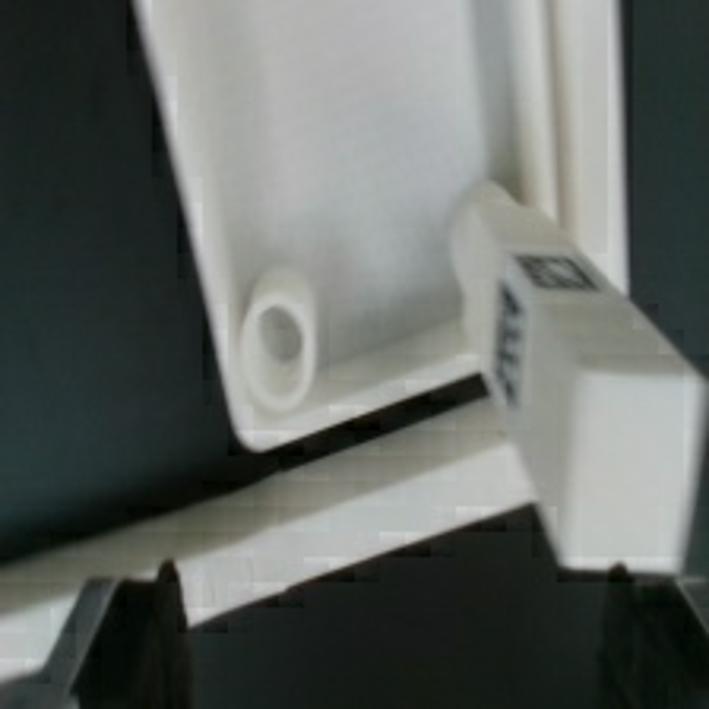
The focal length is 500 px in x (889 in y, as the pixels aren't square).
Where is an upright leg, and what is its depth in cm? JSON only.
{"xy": [571, 365], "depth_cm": 12.4}
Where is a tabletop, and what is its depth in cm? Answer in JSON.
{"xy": [349, 191], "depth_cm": 23.6}
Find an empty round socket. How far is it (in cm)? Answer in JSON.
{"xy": [280, 333], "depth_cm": 24.8}
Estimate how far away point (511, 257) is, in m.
0.173
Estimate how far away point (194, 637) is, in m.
0.287
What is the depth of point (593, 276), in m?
0.159
